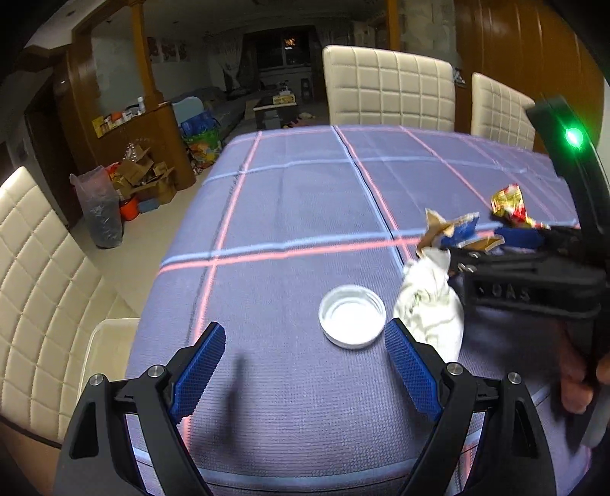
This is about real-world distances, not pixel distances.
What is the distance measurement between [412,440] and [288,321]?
10.8 cm

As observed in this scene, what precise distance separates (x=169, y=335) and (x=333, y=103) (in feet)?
1.887

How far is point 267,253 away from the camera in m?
0.192

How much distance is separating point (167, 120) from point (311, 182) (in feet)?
6.723

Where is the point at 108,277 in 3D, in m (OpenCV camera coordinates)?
(-1.453, 0.137, 1.276)

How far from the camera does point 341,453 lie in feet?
0.293

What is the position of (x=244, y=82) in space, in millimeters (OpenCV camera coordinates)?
(-1444, -4191, 4262)

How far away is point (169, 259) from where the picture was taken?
7.90 inches

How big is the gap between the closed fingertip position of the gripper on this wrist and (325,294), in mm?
34

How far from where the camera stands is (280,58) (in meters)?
4.011

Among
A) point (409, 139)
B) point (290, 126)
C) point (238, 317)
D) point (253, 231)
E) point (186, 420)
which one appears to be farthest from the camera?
point (290, 126)

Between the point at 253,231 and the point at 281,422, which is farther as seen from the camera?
the point at 253,231

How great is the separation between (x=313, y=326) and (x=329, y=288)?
3.1 centimetres

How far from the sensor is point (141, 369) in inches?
4.92

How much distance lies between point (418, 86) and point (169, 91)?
12.832ft

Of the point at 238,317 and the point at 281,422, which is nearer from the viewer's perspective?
the point at 281,422

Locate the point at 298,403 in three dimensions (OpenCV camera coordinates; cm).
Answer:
(-0.4, 7.9, 11.1)

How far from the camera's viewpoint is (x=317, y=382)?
0.119 metres

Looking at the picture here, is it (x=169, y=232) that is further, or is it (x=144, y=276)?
(x=169, y=232)

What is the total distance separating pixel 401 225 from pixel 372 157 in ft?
0.530

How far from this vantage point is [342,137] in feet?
1.242

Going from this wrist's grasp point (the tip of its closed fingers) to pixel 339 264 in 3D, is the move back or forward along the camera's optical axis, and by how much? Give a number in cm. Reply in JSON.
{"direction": "forward", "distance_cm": 4.7}

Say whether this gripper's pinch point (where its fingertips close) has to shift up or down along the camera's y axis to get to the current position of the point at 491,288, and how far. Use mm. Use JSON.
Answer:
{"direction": "up", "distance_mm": 20}

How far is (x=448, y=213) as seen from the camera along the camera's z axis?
0.211m

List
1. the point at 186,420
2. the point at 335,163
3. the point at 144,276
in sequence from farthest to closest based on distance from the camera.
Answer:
the point at 144,276
the point at 335,163
the point at 186,420

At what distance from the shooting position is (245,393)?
11.6 centimetres

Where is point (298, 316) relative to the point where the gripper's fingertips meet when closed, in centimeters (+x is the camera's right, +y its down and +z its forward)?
(-0.4, 0.2, 1.9)
